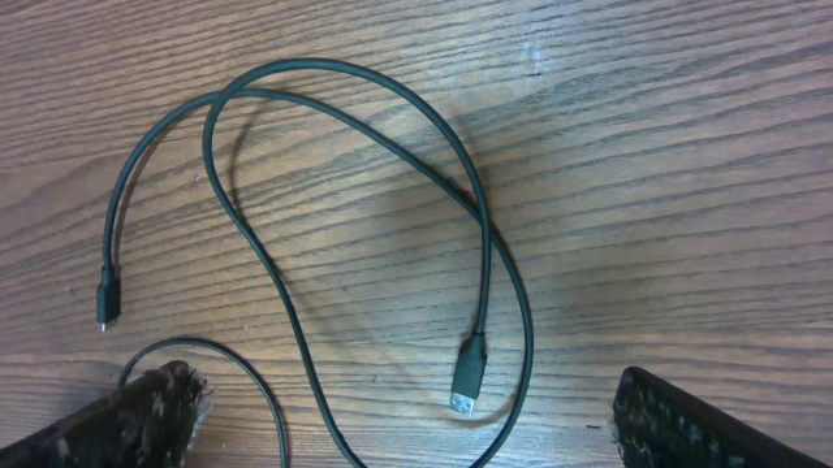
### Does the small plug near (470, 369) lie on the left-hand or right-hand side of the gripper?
Right

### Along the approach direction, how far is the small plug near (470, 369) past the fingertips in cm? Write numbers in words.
Nine centimetres

